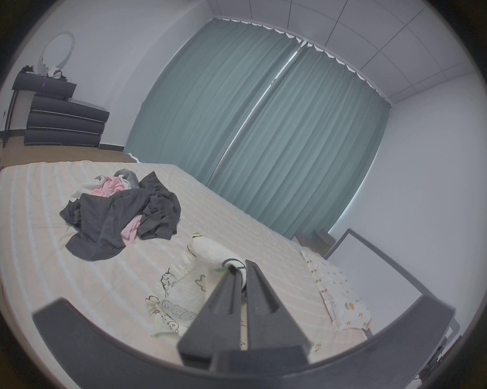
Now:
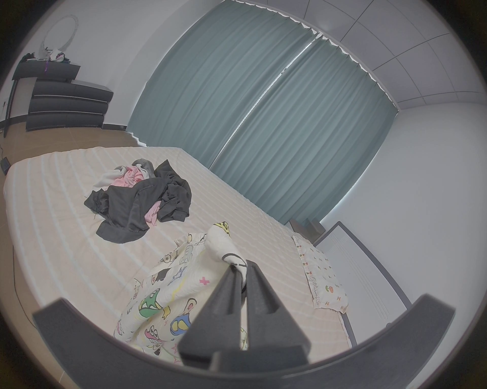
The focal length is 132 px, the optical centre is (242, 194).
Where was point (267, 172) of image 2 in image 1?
[267, 185]
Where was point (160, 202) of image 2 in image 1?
[141, 216]
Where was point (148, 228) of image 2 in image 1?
[124, 246]
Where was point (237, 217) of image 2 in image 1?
[236, 234]
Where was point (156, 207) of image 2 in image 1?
[135, 221]
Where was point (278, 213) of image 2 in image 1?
[283, 227]
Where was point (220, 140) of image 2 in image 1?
[216, 155]
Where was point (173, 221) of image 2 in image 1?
[156, 239]
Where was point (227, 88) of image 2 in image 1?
[219, 103]
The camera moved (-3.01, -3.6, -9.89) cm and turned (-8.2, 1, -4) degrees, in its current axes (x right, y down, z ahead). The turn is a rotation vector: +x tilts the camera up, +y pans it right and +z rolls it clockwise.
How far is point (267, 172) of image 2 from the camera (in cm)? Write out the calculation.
Match in image 1: (267, 185)
Lens distortion: small
With the camera's turn undone = (267, 185) rotated by (8.2, -1, 4) degrees = (266, 168)
Shift in y = 168 - 172 = -4 px, too small to triangulate
Depth: about 158.1 cm
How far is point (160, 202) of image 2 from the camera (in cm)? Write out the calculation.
Match in image 1: (141, 216)
Lens distortion: too large to triangulate
Depth: about 49.9 cm
